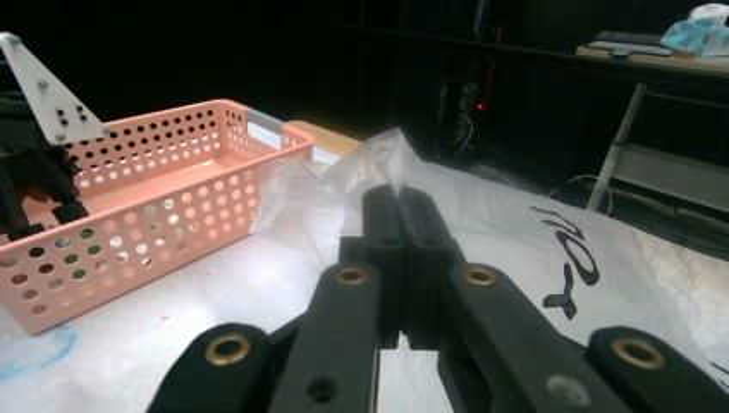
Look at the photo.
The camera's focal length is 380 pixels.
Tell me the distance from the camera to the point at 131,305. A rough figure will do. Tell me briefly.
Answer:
Somewhere near 302 millimetres.
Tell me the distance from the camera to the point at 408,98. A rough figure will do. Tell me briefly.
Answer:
Somewhere near 1771 millimetres.
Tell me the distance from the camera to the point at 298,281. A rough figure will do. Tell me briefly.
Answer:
Somewhere near 326 millimetres.
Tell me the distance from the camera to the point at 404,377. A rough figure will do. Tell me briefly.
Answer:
Somewhere near 245 millimetres.
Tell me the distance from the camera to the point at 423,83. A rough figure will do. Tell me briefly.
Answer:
Somewhere near 1710 millimetres.
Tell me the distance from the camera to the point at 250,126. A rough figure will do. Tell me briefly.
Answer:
Somewhere near 526 millimetres.
